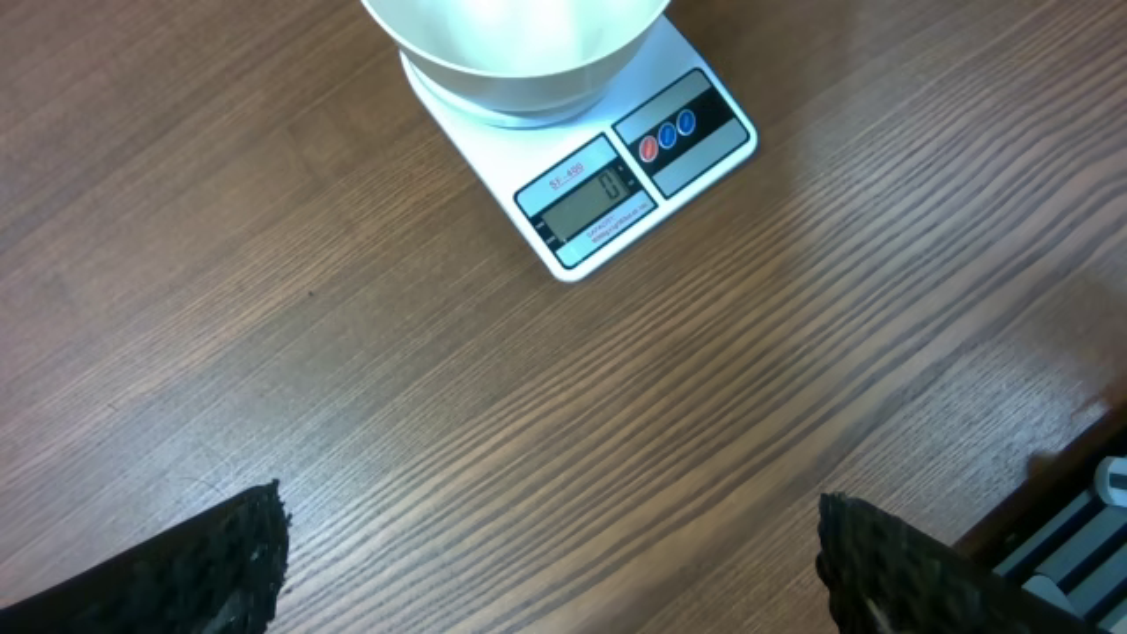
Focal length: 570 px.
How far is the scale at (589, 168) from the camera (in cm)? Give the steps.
Physical size ≈ 15.0 cm
Opposite edges: (481, 178), (677, 31)
Size in pixels = √((677 − 481)² + (178 − 31)²) = 245 px
Depth = focal length × physical size ÷ size in pixels = 570 × 15.0 ÷ 245 = 34.9 cm
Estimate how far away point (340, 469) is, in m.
0.327
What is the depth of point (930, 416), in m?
0.335
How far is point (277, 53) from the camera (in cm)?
36.7
